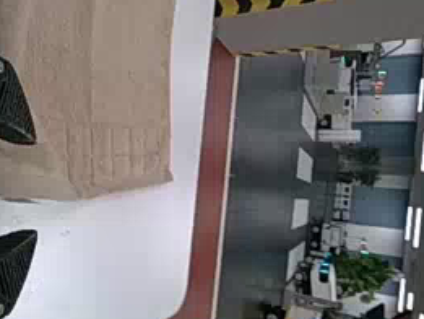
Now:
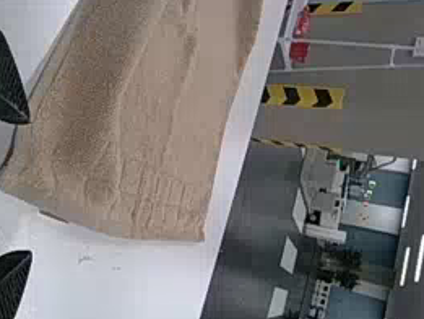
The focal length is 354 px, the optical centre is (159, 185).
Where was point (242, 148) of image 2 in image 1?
[201, 73]
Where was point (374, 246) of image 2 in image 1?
[392, 138]
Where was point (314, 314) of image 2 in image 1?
[339, 216]
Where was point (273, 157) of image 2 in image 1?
[271, 68]
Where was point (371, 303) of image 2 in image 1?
[394, 194]
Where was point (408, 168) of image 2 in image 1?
[420, 48]
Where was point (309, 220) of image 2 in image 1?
[320, 126]
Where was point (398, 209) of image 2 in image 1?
[413, 94]
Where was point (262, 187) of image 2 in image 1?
[264, 103]
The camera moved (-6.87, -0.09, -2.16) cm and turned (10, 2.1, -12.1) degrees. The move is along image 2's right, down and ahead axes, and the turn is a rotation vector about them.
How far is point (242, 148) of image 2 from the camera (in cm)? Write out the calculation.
Same point in image 1: (201, 73)
Lens distortion: small
With the camera's turn undone = (201, 73) rotated by (-10, -2.1, 12.1) degrees = (202, 147)
Disparity in x = 202 − 242 = -40 px
Pixels from centre = 202 − 159 = 43 px
Depth = (focal length × move right − pixels from centre × move ahead) ÷ disparity = (354 × (-6.87) − 43 × (-2.16)) ÷ (-40) = (-2431.98 − (-92.88)) ÷ (-40) = -2339.1 ÷ (-40) = 58.5 cm
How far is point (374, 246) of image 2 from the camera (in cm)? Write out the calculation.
Same point in image 1: (392, 138)
Lens distortion: small
With the camera's turn undone = (392, 138) rotated by (-10, -2.1, 12.1) degrees = (373, 248)
Disparity in y = 248 − 246 = 2 px, too small to triangulate
Depth ≈ 1322.8 cm
